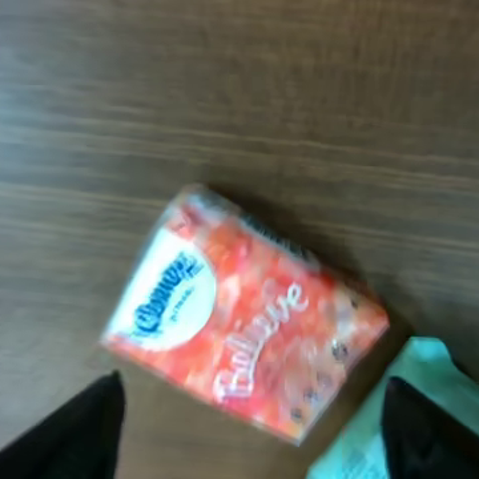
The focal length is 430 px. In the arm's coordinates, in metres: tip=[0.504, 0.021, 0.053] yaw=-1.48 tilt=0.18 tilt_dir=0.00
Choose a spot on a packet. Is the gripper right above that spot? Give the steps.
Packet: pixel (237, 319)
Going straight down, the gripper lands at: (250, 330)
Gap right in the image: about -0.005 m
Gap up in the image: about 0.003 m
Image right, in the arm's axes = (cos(yaw), sin(yaw)) = (cos(-1.48), sin(-1.48)) = (0.091, -0.996)
Image up, in the arm's axes = (-sin(yaw), cos(yaw)) = (0.996, 0.091)
Move = gap right * image right + gap up * image up = -0.005 * (0.091, -0.996) + 0.003 * (0.996, 0.091) = (0.003, 0.005) m
Target = tip + move = (0.504, 0.021) + (0.003, 0.005) = (0.507, 0.026) m
Length of the move = sqrt(0.003^2 + 0.005^2) = 0.006 m
Lined up (within 0.02 m)? 0.006 < 0.02, so yes
